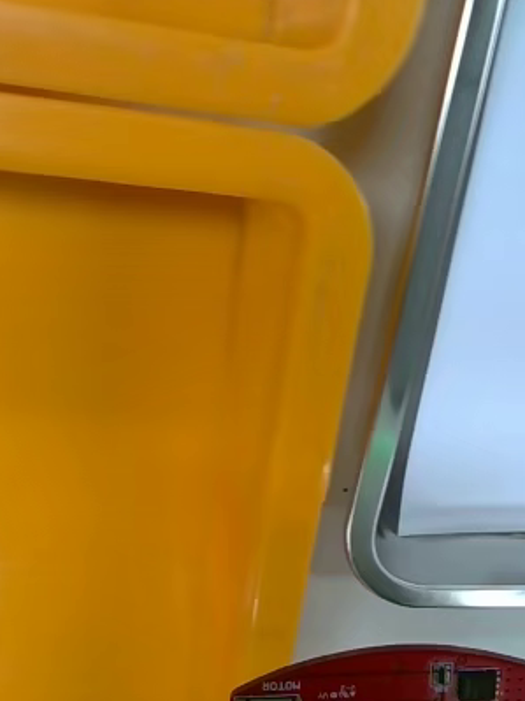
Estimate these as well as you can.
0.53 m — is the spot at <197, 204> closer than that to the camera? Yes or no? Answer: yes
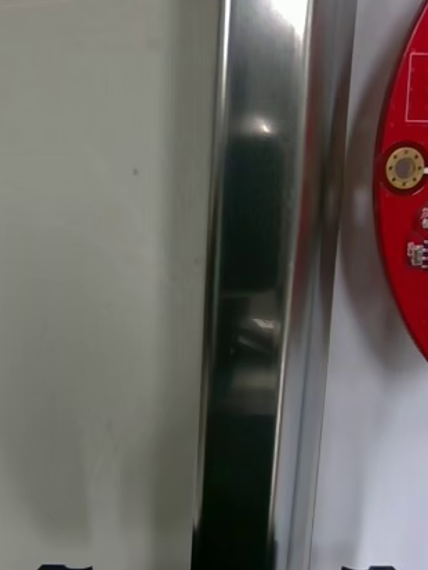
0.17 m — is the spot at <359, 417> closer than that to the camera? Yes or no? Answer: yes
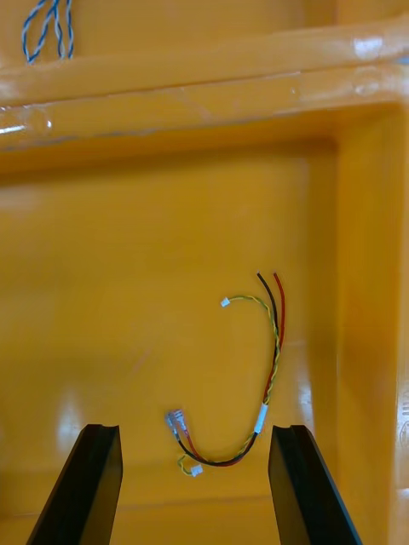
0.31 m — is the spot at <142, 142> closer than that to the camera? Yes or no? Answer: yes
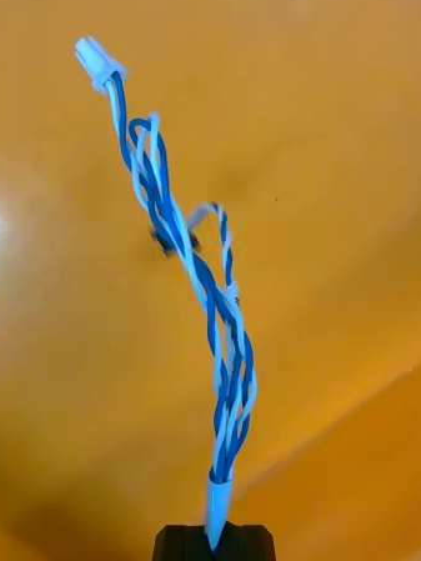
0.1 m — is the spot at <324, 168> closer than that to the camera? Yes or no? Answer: no
